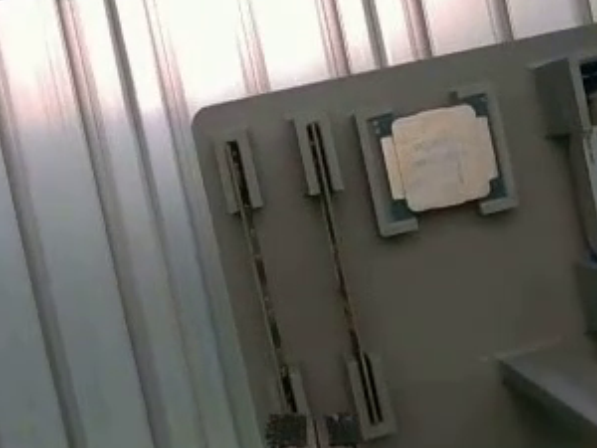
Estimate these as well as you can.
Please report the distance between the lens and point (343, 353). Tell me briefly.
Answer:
Close to 36.4 cm.
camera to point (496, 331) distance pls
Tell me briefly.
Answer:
About 37.1 cm.
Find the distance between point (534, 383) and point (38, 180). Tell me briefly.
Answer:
Best guess: 23.9 cm.
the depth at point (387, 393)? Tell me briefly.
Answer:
Looks like 35.4 cm.
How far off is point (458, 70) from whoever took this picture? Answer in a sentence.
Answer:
Its depth is about 36.4 cm.
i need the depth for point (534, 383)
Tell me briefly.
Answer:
33.2 cm or so.
